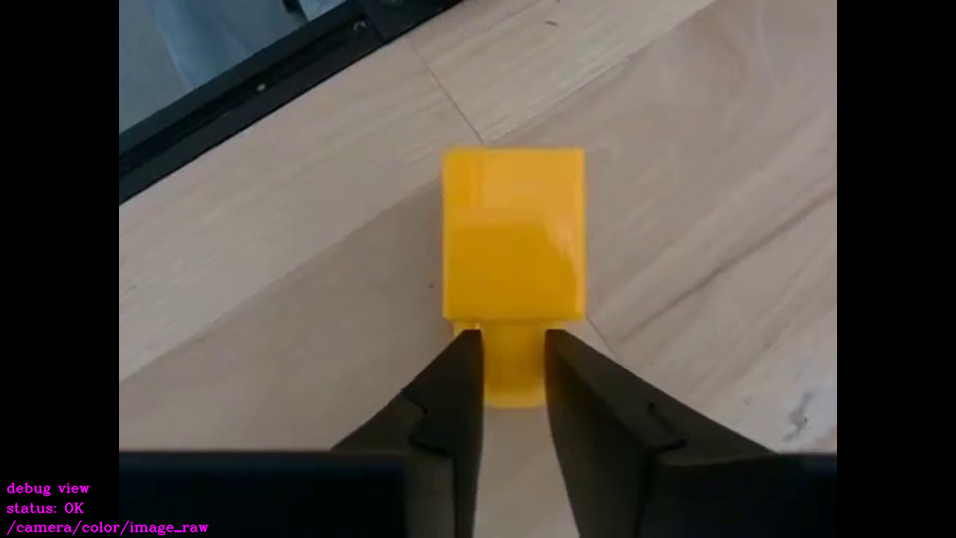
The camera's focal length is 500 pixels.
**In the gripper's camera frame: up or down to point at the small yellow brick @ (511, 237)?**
Up

